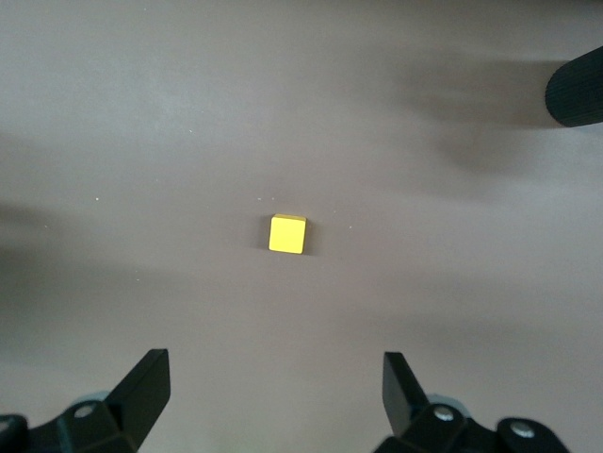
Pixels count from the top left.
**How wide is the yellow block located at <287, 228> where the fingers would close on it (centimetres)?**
4.9 cm

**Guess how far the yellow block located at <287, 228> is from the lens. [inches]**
21.2 in

